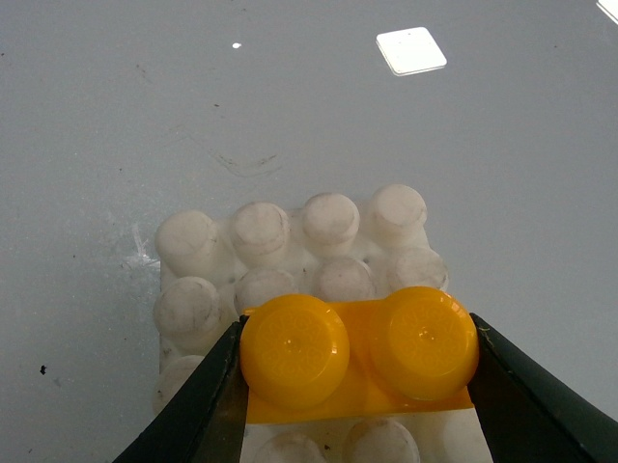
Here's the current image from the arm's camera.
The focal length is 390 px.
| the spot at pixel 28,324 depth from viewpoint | 17 cm |
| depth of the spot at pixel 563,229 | 20 cm |
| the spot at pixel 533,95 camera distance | 25 cm |
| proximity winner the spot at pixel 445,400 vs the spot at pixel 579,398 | the spot at pixel 579,398 |
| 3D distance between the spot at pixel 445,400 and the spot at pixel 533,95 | 23 cm |
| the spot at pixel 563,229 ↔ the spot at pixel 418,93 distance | 12 cm |
